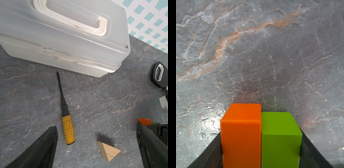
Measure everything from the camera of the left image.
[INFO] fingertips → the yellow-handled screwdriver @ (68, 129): 14.3 centimetres.
